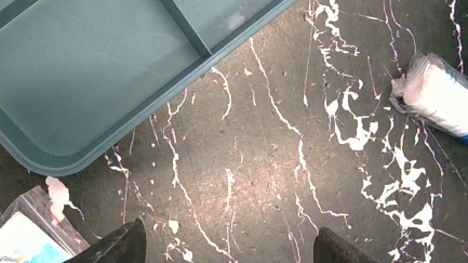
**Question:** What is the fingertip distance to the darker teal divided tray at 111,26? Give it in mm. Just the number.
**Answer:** 139

